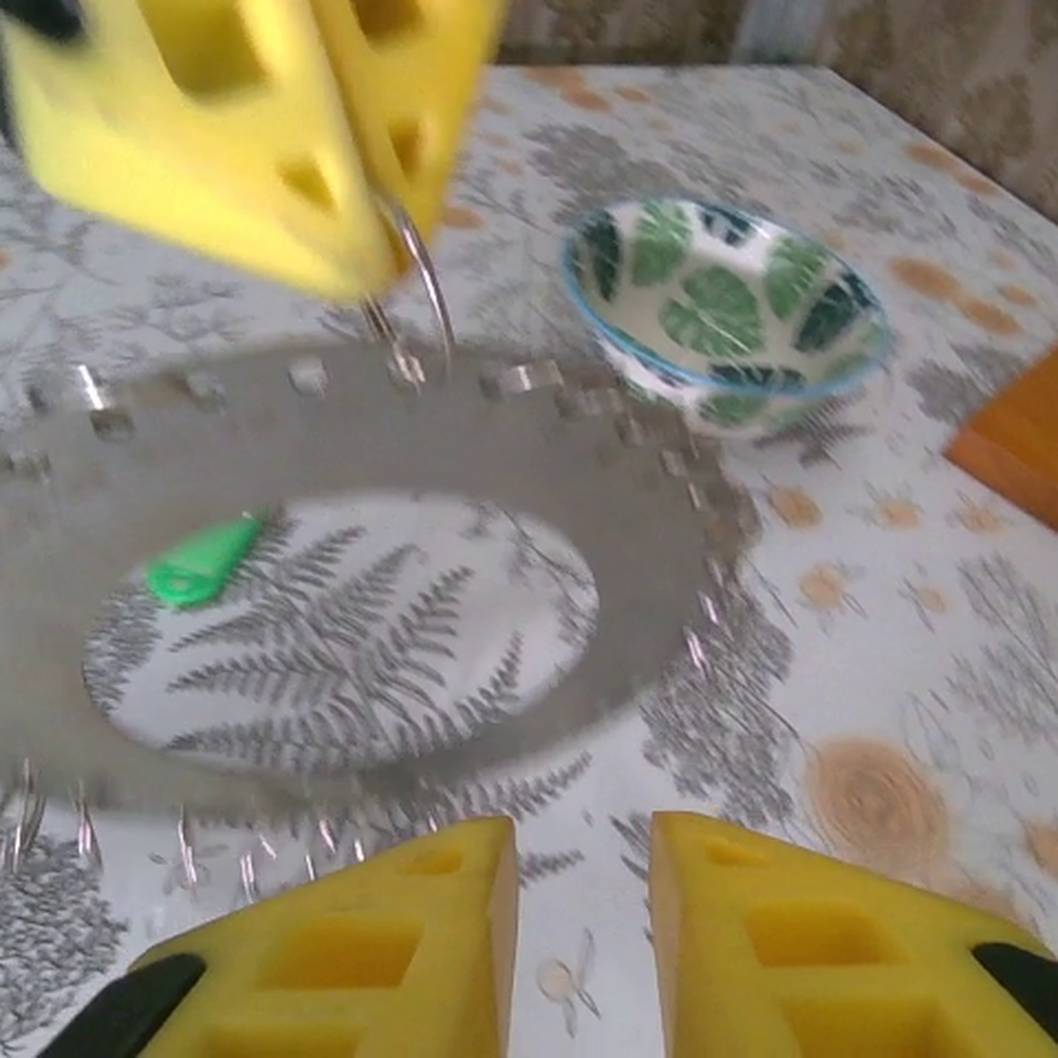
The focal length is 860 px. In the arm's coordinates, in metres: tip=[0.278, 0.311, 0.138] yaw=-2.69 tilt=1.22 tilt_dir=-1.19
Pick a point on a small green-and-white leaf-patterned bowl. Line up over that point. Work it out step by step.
Small green-and-white leaf-patterned bowl: pixel (728, 318)
Where the gripper would land: below the image
Offset right in the image ≈ 0.087 m
Offset up in the image ≈ 0.279 m
Image right, in the arm's axes = (cos(yaw), sin(yaw)) = (cos(-2.69), sin(-2.69)) = (-0.900, -0.436)
Image up, in the arm's axes = (-sin(yaw), cos(yaw)) = (0.436, -0.900)
Move = offset right · image right + offset up · image up = 0.087 · (-0.900, -0.436) + 0.279 · (0.436, -0.900) = (0.043, -0.289) m
New position = tip + move = (0.278, 0.311) + (0.043, -0.289) = (0.321, 0.022) m
Length of the move = √(0.043² + (-0.289)²) = 0.292 m
Lined up to begin with (within 0.02 m)? 0.292 ≥ 0.02, so no
